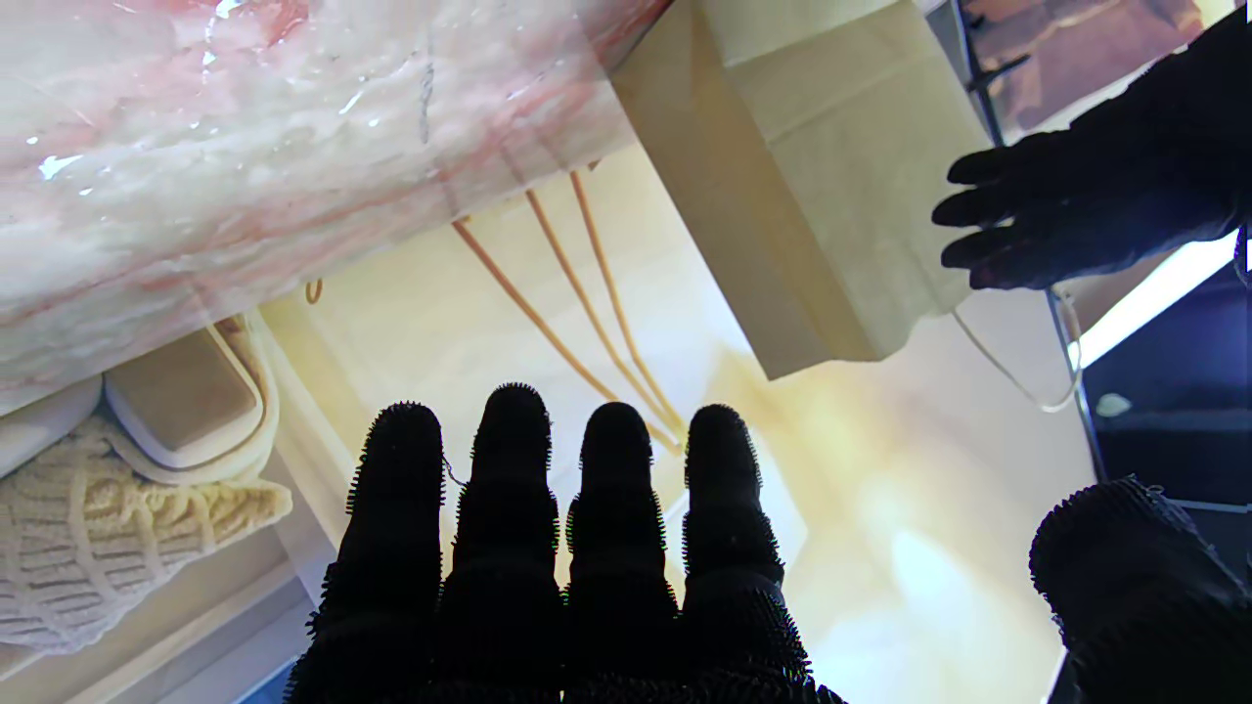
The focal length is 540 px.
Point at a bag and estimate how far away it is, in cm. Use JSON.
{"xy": [831, 196], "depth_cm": 35.1}
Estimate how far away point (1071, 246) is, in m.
0.248
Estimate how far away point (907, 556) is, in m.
0.832
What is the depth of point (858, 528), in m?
0.803
